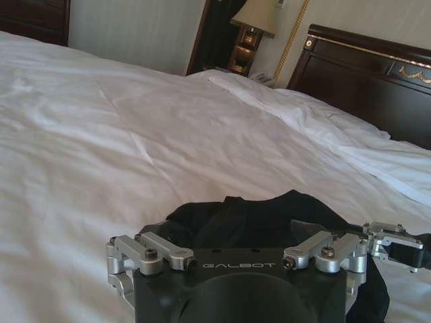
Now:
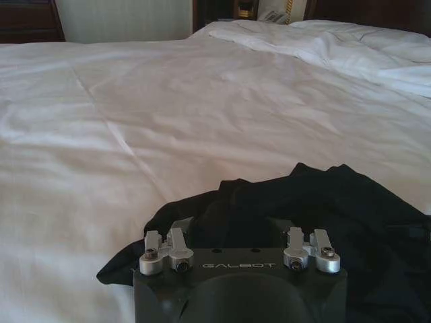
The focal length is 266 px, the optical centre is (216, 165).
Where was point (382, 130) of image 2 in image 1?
[337, 190]
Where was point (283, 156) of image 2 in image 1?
[266, 191]
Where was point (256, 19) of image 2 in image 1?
[247, 76]
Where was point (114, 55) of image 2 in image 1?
[129, 76]
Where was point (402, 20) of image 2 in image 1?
[361, 111]
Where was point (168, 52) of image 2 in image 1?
[174, 86]
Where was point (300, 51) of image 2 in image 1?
[282, 114]
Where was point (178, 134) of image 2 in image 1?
[186, 156]
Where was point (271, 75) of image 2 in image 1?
[259, 127]
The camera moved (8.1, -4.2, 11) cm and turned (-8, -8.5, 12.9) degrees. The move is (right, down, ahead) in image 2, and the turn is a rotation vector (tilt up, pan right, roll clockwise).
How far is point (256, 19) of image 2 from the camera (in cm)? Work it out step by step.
Same point in image 1: (247, 76)
Lens distortion: small
Without the rotation = (247, 76) rotated by (8, 8.5, -12.9) degrees = (264, 20)
Shift in x = 264 - 256 = 8 px, too small to triangulate
Depth ~ 232.1 cm
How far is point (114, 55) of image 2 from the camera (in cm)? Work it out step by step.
Same point in image 1: (129, 76)
Lens distortion: small
Without the rotation = (129, 76) rotated by (8, 8.5, -12.9) degrees = (146, 56)
Shift in x = 146 - 114 = 32 px
Pixels from centre = 146 - 216 = -70 px
Depth = (focal length * move right - pixels from centre * move ahead) / shift = (266 * 8.1 - (-70) * 11) / 32 = (2154.6 - (-770)) / 32 = 2924.6 / 32 = 91.4 cm
